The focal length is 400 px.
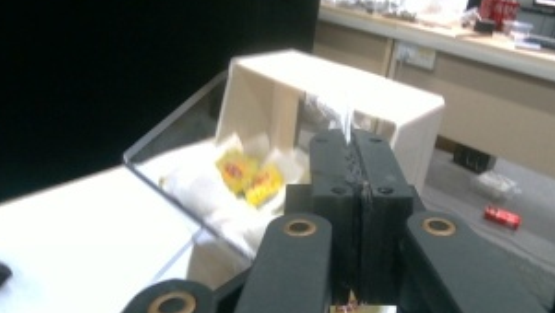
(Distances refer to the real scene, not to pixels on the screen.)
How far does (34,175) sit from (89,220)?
0.797m

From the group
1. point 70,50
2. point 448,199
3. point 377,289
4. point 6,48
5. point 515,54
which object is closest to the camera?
point 377,289

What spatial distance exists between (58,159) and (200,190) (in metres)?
1.112

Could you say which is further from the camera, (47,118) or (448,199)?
(448,199)

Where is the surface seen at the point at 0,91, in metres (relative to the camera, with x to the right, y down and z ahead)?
(-0.682, -0.164, 1.032)

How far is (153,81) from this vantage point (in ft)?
4.176

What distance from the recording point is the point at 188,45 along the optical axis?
130.2cm

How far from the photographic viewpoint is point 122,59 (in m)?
1.185

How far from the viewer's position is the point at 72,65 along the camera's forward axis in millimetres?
1109

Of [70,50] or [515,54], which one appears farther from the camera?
[515,54]

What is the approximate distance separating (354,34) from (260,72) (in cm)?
152.2

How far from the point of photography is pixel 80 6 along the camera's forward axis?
1.067 m

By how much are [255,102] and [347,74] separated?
7.6 cm

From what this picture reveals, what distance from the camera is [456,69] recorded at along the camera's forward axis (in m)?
1.444

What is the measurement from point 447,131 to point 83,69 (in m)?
1.300

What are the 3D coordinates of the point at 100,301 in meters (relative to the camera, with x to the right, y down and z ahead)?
(-0.169, 0.138, 0.405)

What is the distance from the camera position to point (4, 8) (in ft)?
3.182

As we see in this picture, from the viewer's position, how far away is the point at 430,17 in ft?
5.336

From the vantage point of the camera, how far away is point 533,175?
78.54 inches

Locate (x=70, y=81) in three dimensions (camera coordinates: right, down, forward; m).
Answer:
(-0.560, -0.205, 1.123)

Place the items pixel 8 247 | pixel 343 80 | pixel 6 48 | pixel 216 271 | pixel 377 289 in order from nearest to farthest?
pixel 377 289
pixel 343 80
pixel 216 271
pixel 8 247
pixel 6 48

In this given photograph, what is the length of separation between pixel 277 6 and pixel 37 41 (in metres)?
0.702

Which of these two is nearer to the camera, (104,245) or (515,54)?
(104,245)
